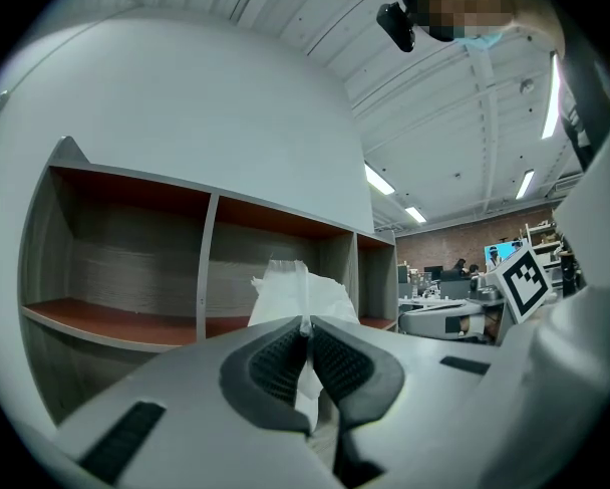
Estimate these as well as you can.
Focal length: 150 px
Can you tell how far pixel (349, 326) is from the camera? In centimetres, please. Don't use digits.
Nine centimetres
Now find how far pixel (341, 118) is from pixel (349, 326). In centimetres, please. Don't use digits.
Ninety-seven centimetres
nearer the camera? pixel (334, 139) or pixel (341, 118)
Pixel (334, 139)
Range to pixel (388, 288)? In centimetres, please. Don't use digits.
Forty-seven centimetres
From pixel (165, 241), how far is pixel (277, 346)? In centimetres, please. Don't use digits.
Twenty-eight centimetres
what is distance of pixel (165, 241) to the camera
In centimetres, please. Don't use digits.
Twenty-two centimetres
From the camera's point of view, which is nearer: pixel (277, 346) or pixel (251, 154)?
Pixel (277, 346)
